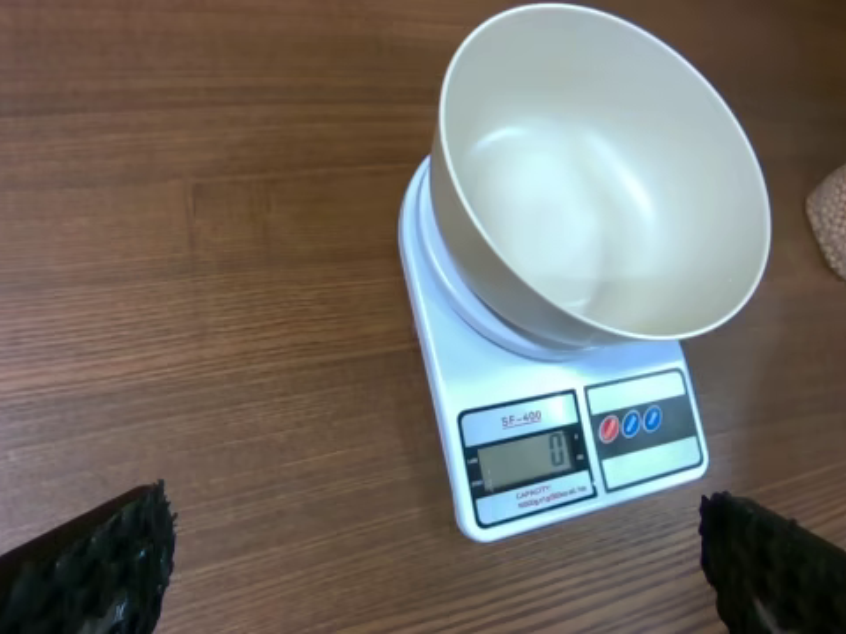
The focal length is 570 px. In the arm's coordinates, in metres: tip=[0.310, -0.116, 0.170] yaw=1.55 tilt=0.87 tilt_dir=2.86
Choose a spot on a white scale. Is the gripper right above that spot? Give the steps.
White scale: at (568, 423)
Spot straight below the gripper: (329, 533)
Offset right in the picture ≈ 0.113 m
Offset up in the picture ≈ 0.053 m
Picture right, in the arm's axes = (cos(yaw), sin(yaw)) = (cos(1.55), sin(1.55)) = (0.021, 1.000)
Picture up, in the arm's axes = (-sin(yaw), cos(yaw)) = (-1.000, 0.021)
Move = offset right × picture right + offset up × picture up = 0.113 × (0.021, 1.000) + 0.053 × (-1.000, 0.021) = (-0.051, 0.114) m
New position = tip + move = (0.310, -0.116) + (-0.051, 0.114) = (0.259, -0.002) m
Length of the move = √((-0.051)² + 0.114²) = 0.125 m
Lined up (within 0.02 m)? 0.125 ≥ 0.02, so no
